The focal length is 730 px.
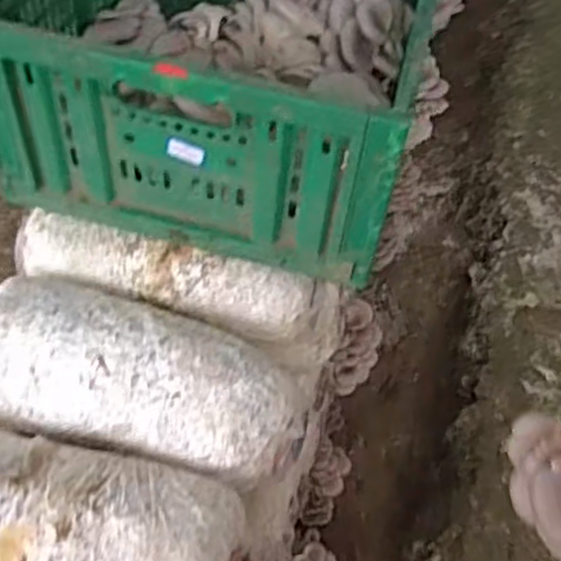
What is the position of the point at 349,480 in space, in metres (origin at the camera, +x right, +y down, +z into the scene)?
(0.139, 0.406, 1.497)

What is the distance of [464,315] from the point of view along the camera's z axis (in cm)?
168.5

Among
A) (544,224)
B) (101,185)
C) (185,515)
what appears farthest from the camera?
(544,224)

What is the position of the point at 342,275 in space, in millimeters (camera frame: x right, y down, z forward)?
(62, -5, 734)

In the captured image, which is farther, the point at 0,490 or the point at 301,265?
the point at 301,265

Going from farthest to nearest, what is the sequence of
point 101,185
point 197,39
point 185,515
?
point 197,39, point 101,185, point 185,515

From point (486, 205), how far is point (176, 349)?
1289 millimetres

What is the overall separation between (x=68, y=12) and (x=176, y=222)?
263mm

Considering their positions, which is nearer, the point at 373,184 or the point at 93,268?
the point at 373,184

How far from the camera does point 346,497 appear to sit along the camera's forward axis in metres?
1.480

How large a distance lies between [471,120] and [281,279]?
1.506 meters

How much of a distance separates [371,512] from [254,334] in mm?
835

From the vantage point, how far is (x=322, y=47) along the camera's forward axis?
0.800 metres

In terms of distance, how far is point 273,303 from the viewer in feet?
2.486

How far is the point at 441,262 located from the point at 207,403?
1243 millimetres

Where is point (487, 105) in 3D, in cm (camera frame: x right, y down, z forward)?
(59.3, -50.3, 209.2)

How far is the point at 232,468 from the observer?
664 millimetres

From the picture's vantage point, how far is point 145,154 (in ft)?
2.304

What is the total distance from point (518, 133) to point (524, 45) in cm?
43.9

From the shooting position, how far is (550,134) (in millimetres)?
1877

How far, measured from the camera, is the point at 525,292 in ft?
5.224

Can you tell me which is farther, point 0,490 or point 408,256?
point 408,256

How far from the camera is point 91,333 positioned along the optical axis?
2.285 ft
